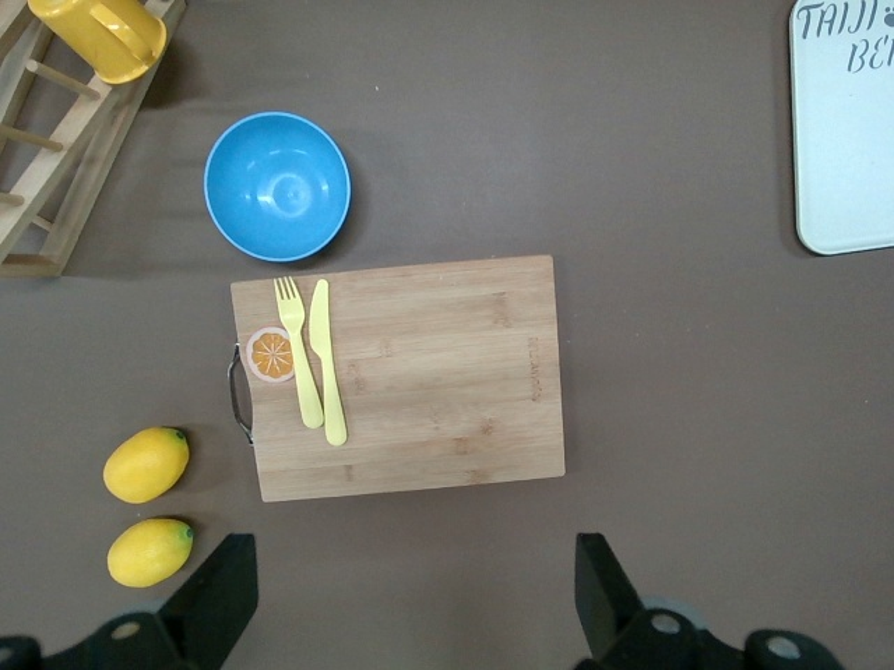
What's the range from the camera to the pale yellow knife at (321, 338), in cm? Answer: 55.3 centimeters.
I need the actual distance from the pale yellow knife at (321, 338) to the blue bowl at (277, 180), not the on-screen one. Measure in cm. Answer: 16.2 centimeters.
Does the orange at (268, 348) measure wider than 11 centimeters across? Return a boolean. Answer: False
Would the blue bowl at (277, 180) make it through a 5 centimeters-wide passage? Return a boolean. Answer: False
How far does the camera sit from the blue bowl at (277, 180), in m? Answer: 0.534 meters.
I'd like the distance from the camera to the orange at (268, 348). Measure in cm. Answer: 55.2 centimeters.
